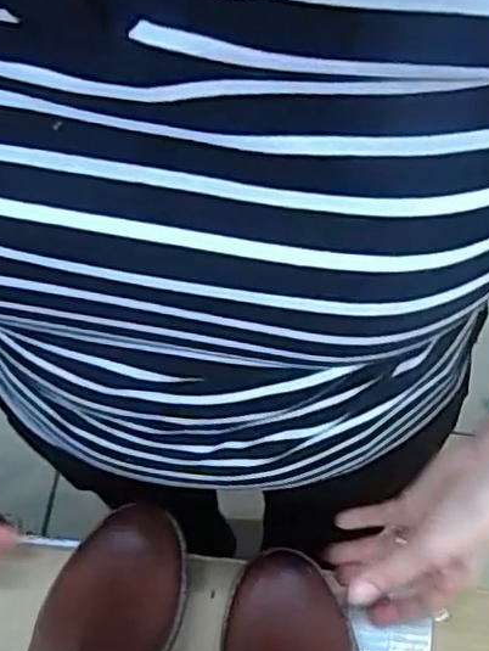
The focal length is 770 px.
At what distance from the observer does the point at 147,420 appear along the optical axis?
349mm

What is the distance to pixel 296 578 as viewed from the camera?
18.99 inches

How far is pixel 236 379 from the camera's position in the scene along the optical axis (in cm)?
33.4

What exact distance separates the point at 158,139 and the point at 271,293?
0.05 meters

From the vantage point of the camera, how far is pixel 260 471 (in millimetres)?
418

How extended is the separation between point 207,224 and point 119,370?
12.2 centimetres

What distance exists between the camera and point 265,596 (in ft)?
1.54

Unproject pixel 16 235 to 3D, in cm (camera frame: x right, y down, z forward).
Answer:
(-6.5, -2.4, 23.1)

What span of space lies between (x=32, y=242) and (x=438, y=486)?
298 mm

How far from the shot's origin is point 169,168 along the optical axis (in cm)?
22.6

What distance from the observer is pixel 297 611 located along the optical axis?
467mm

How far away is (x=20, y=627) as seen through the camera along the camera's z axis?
20.29 inches

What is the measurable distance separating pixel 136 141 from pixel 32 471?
1185mm

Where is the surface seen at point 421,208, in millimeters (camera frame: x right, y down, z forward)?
(50, -31, 223)

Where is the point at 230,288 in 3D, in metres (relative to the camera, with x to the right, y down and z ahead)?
(-0.004, -0.009, 0.231)

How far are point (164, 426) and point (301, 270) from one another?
147mm

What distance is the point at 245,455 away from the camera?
400 mm

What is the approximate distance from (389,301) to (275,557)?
0.31 metres
